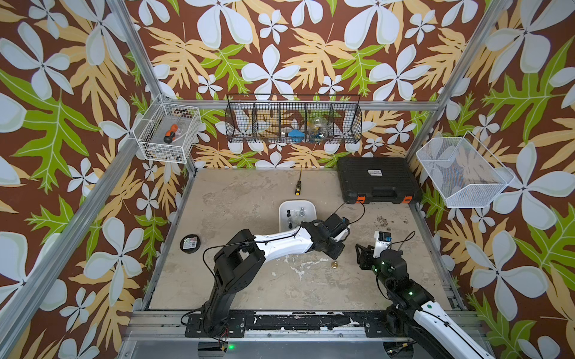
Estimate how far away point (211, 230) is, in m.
1.001
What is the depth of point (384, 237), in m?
0.722
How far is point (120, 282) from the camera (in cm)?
72.8
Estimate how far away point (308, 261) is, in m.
0.906
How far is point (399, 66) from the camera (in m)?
0.845
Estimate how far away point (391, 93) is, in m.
0.930
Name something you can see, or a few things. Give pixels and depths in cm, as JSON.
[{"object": "black yellow screwdriver", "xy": [298, 192], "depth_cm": 111.1}, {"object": "blue object in basket", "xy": [297, 135], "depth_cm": 96.5}, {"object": "black base rail", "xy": [371, 327], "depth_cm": 75.3}, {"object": "white wire basket", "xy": [150, 132], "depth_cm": 83.5}, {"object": "white mesh basket", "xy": [465, 172], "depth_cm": 82.7}, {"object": "clear bottle in basket", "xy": [318, 130], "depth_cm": 98.7}]
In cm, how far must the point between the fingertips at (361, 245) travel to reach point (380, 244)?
11.2
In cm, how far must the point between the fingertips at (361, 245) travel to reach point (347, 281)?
15.1
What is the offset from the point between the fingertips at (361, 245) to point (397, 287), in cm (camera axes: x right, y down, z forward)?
2.8, 6.4, -21.7
